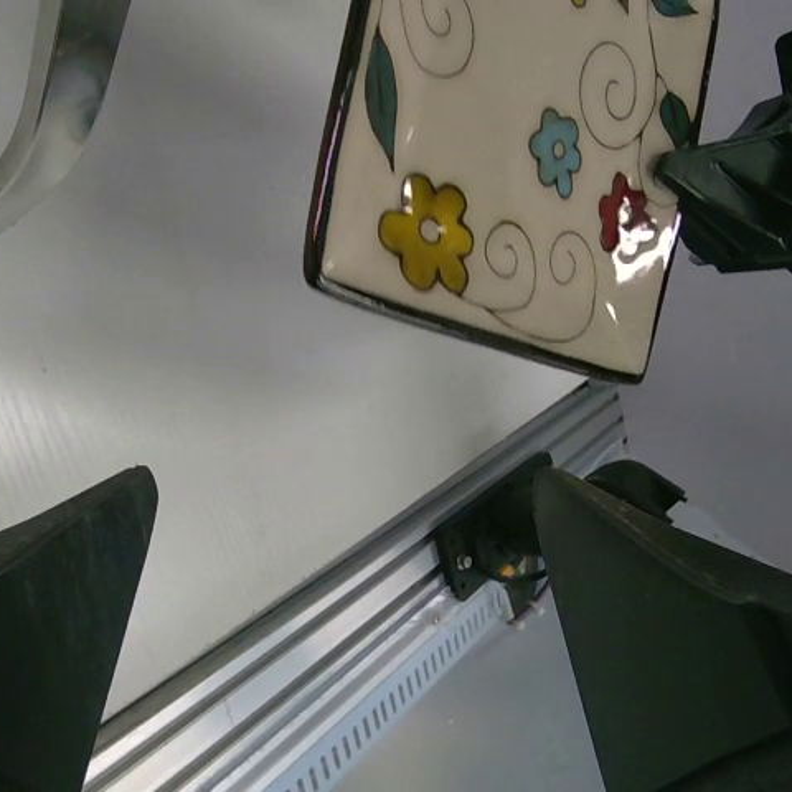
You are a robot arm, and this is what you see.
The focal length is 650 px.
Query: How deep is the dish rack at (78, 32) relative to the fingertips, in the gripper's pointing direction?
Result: 4.0 inches.
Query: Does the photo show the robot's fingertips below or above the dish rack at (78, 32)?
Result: Below.
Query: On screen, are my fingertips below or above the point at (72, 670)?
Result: Above.
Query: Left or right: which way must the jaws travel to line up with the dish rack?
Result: Left.
